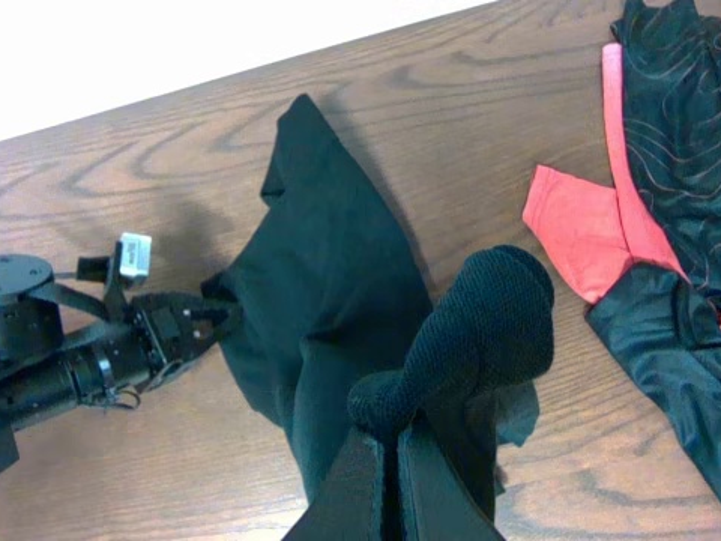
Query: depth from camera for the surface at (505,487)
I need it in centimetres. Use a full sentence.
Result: Seen from the camera, the surface at (505,487) lies at a depth of 40.8 cm.
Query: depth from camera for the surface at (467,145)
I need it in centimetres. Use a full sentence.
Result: Seen from the camera, the surface at (467,145) lies at a depth of 52.4 cm.
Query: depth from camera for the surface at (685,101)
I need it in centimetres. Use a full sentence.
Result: Seen from the camera, the surface at (685,101) lies at a depth of 45.9 cm.
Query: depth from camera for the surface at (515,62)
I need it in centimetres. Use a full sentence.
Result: Seen from the camera, the surface at (515,62) lies at a depth of 54.6 cm.
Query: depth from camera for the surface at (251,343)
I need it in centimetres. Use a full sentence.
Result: Seen from the camera, the surface at (251,343) lies at a depth of 47.4 cm.
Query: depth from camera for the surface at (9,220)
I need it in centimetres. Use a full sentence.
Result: Seen from the camera, the surface at (9,220) lies at a depth of 61.3 cm.
